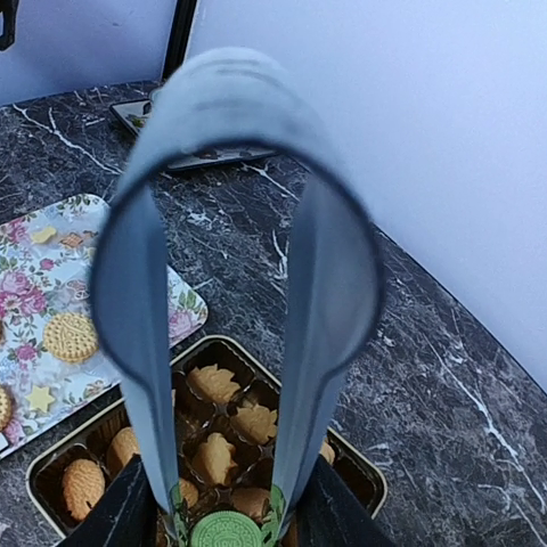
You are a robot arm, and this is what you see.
Gust hitting the pale biscuit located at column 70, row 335 on its outward-facing side: would it move right or left in the photo?
A) right B) left
Answer:
A
Would the pale biscuit be cut away before the middle if you cropped the photo bit by bit from its right side?
A) yes B) no
Answer:
B
